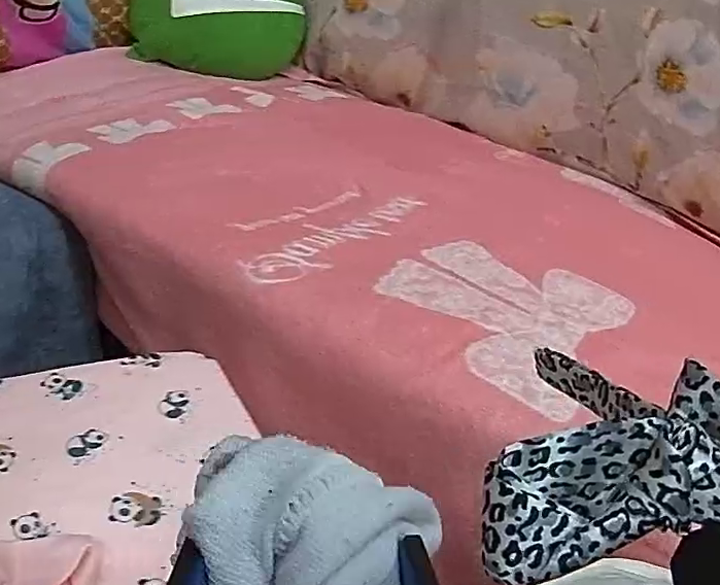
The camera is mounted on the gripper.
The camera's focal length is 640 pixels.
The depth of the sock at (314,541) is 100 mm.
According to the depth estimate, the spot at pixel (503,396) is 487 mm from the camera.
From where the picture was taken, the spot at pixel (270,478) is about 111 mm away.
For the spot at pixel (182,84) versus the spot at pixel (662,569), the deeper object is the spot at pixel (182,84).
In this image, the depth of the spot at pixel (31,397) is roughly 440 mm.
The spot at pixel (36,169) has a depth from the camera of 721 mm.
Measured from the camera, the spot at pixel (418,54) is 1112 mm away.
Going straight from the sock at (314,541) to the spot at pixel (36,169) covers 765 mm.
